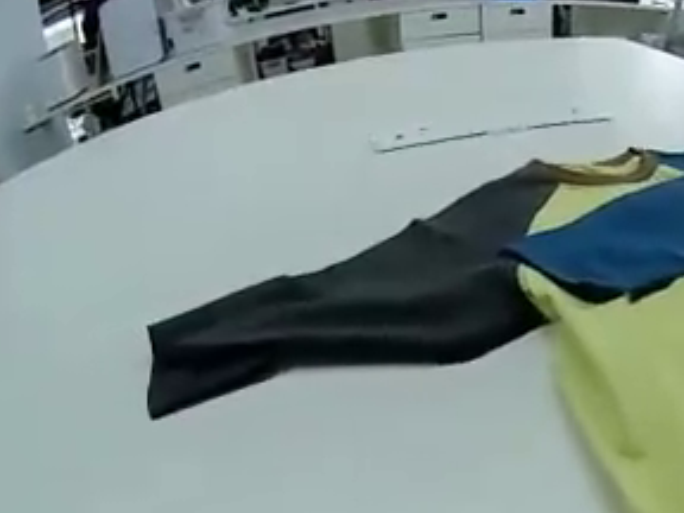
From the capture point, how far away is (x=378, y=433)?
22.7 cm

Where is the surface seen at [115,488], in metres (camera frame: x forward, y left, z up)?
(0.233, 0.131, -0.115)

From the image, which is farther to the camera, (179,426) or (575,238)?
(575,238)

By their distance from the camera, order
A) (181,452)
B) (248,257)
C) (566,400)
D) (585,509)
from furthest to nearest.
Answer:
(248,257) → (181,452) → (566,400) → (585,509)

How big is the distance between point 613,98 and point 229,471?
2.182ft

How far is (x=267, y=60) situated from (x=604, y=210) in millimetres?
4926

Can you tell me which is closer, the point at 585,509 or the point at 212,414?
the point at 585,509

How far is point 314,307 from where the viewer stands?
1.013ft

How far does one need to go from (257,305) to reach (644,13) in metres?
3.308

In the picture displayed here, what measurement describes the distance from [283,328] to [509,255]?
15.2cm

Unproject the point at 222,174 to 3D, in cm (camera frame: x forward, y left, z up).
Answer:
(57.8, 14.4, 9.8)

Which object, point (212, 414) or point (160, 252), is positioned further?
point (160, 252)

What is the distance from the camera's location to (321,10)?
2.773 metres

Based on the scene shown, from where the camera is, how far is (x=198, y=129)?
2.634ft

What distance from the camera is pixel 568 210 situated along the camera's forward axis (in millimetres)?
356

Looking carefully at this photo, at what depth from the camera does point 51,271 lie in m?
0.487

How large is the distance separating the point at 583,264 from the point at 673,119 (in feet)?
1.323

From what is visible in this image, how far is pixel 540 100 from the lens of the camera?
2.038 ft

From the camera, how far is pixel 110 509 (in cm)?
22.2

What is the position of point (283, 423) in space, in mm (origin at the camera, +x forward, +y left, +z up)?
(246, 32, -83)

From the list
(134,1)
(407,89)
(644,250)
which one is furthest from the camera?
(134,1)

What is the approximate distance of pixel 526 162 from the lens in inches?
17.92

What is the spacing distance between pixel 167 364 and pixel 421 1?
8.877ft
